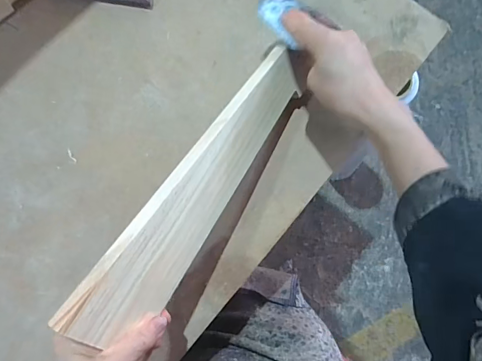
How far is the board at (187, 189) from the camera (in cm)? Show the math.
Edges: (297, 84), (82, 344)
Physical size ≈ 28.9 cm
Size in the image = √((297 − 82)² + (344 − 84)²) = 337 px
Focal length ≈ 370 px
Distance = focal length × physical size / size in the image = 370 × 28.9 / 337 = 31.7 cm
